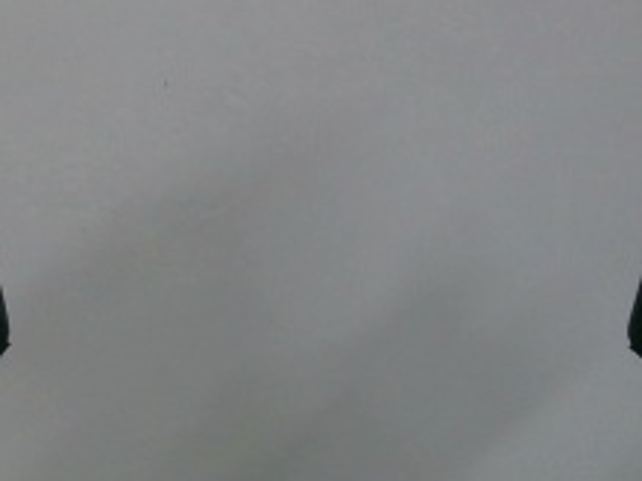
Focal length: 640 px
- Is the bare white bench seen at (x=306, y=112) less than 0.4 m away from where the picture was taken?
[A] No [B] Yes
- B
- Does the spot at pixel (x=218, y=136) appear deeper in the image than the spot at pixel (x=60, y=420)?
[A] No [B] Yes
- B
- The spot at pixel (x=159, y=19) is how far from the camera?
[A] 0.238 m [B] 0.116 m
- A
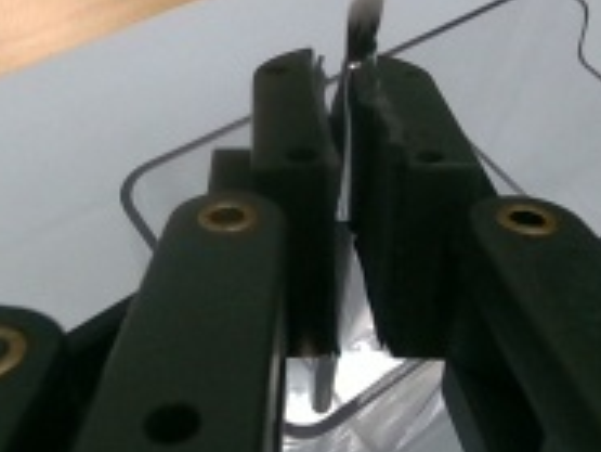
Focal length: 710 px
- Is the spot at pixel (x=518, y=27) less than 0.4 m away from where the picture was taken?
[A] No [B] Yes
- B
- Does the spot at pixel (x=514, y=310) appear deeper in the image than the spot at pixel (x=180, y=183)?
[A] No [B] Yes
- A
- The spot at pixel (x=592, y=147) is how far from the camera?
[A] 0.496 m [B] 0.193 m [C] 0.309 m [D] 0.795 m
- B
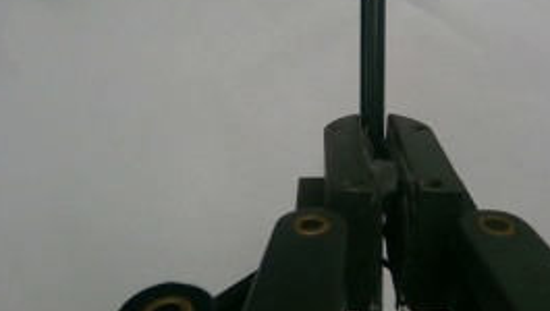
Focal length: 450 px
- Is the spot at pixel (x=46, y=15) less than 0.7 m away from where the picture was taken?
[A] Yes [B] No
- A
- Does the spot at pixel (x=127, y=239) appear deeper in the image than the spot at pixel (x=409, y=262)?
[A] Yes [B] No
- A
- The spot at pixel (x=295, y=100) is how far from the camera?
[A] 0.246 m [B] 0.469 m [C] 0.893 m
- A
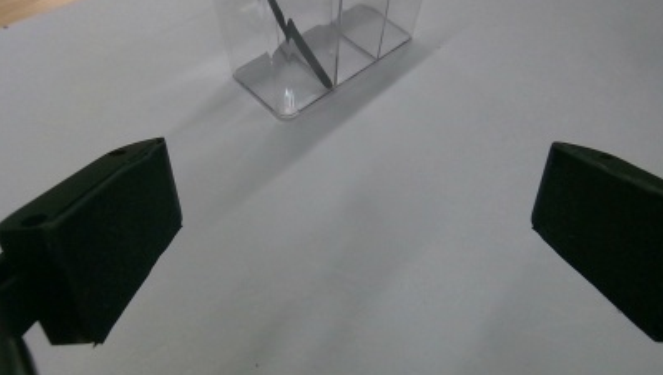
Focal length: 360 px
- Is the spot at pixel (x=592, y=63) less than 0.4 m away from where the picture was taken?
[A] Yes [B] No
- A
- Does the box seen at (x=324, y=50) appear deeper in the image than the spot at pixel (x=608, y=65)?
[A] Yes [B] No
- B
- The spot at pixel (x=384, y=65) is how far from the camera?
[A] 0.121 m [B] 0.254 m [C] 0.028 m [D] 0.058 m
- B
